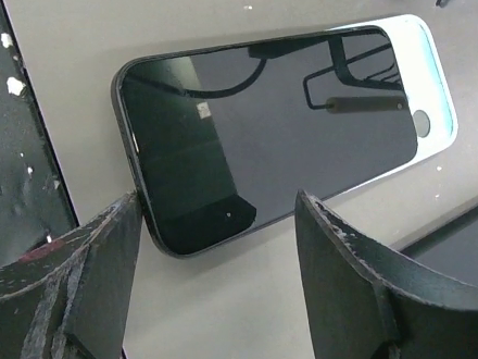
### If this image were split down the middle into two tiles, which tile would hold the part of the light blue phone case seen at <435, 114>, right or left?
right

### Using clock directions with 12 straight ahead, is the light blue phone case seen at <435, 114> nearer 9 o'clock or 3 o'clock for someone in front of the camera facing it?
9 o'clock

